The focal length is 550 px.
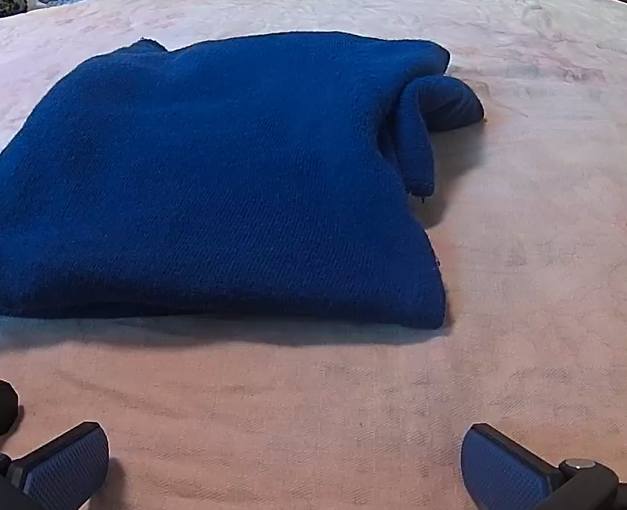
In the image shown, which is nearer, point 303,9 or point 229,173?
point 229,173

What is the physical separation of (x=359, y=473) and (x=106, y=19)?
65.5cm

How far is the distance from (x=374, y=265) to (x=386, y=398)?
0.045 m

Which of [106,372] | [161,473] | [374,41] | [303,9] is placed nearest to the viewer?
[161,473]

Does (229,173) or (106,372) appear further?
(229,173)

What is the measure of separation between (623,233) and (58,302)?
9.37 inches

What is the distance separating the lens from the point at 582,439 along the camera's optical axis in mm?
143

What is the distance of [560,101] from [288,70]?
191mm

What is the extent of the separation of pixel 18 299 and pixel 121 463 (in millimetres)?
81

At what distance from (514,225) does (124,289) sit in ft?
0.528

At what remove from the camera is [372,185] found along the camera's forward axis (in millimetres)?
198

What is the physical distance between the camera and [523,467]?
9.8cm

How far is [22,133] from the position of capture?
236 millimetres

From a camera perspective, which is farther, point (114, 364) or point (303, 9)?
point (303, 9)

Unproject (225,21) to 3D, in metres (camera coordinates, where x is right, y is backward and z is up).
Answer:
(-0.092, -0.550, 0.252)

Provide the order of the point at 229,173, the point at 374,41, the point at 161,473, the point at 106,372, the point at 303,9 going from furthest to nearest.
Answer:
the point at 303,9 → the point at 374,41 → the point at 229,173 → the point at 106,372 → the point at 161,473

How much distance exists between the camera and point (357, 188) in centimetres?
19.7

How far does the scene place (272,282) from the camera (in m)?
0.180

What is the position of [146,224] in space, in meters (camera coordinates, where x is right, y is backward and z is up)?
(-0.061, -0.197, 0.012)

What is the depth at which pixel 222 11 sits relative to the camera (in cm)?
58.8

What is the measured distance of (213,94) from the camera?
26.9cm

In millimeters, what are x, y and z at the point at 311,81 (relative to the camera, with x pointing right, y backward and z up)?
(-1, -253, 83)

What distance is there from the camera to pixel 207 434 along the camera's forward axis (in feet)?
0.506
